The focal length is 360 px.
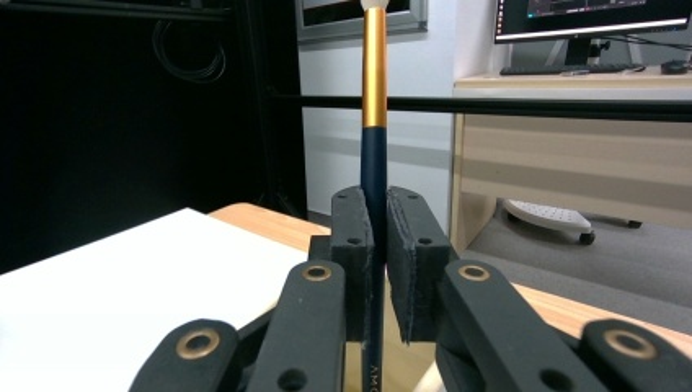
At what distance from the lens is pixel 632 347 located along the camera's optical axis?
0.177ft

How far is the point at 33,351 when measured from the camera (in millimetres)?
282

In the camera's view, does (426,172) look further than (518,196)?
Yes

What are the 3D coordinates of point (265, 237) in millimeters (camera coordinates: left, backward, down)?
(111, -490, 58)

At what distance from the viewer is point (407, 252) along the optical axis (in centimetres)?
7.6

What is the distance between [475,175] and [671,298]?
30.43 inches

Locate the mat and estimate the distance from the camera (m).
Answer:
[123, 276], 0.382 m

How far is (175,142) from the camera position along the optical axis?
4.334 feet

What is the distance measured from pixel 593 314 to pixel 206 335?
36.1 centimetres

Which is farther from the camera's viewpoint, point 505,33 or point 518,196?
point 505,33

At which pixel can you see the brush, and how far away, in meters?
(374, 98), 0.096 meters

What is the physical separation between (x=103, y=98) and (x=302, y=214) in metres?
0.862

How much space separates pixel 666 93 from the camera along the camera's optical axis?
87.2 centimetres

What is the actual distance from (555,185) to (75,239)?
157.2 cm

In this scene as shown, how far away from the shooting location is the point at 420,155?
1.397 meters

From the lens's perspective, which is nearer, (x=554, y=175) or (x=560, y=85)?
(x=560, y=85)

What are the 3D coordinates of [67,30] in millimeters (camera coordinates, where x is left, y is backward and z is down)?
(810, -1027, -483)

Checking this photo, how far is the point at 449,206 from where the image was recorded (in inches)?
54.55

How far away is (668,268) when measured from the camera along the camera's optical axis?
136.5 cm
